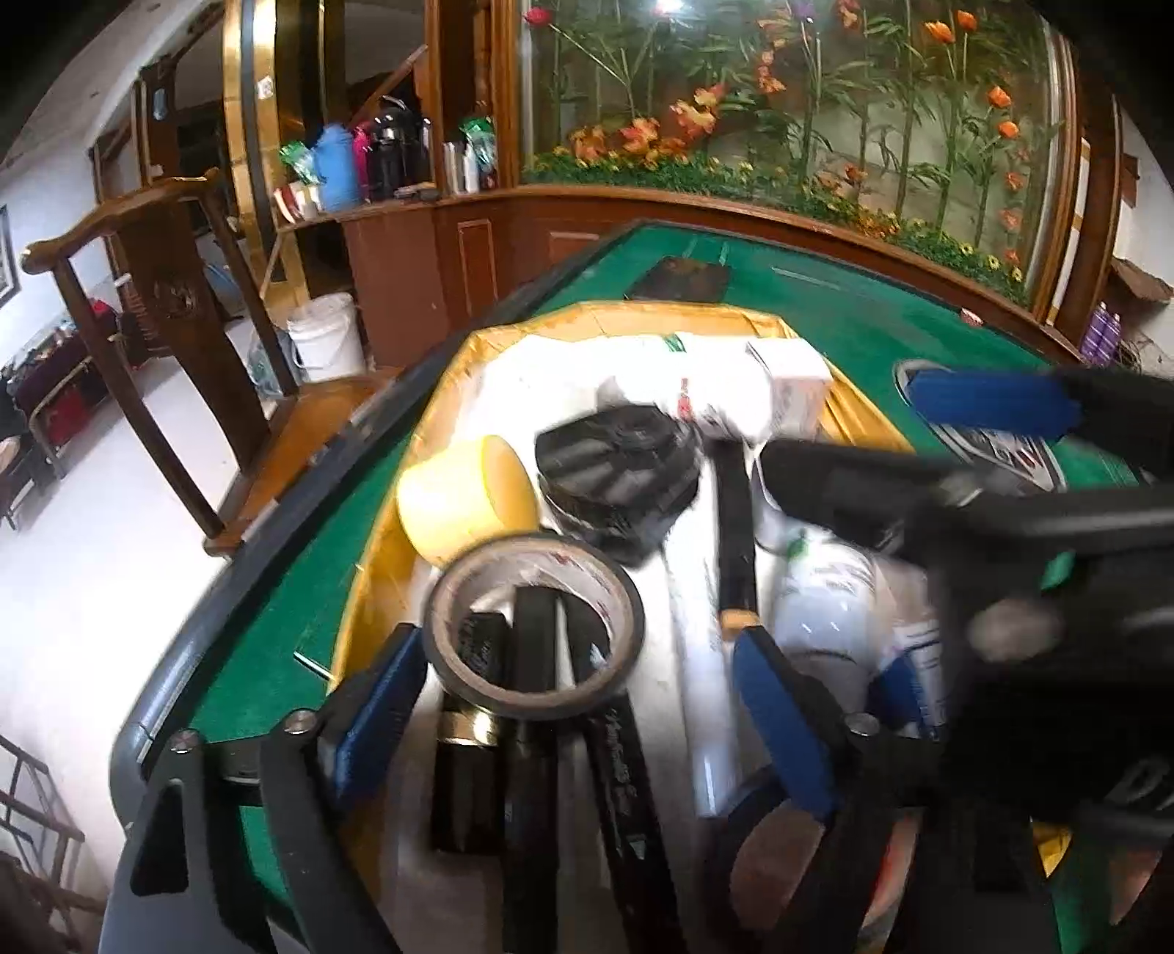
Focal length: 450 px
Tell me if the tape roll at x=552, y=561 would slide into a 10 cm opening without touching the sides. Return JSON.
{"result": true}

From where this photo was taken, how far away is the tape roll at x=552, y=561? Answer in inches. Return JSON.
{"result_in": 5.2}

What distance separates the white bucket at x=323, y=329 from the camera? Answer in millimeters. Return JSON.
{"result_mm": 1460}

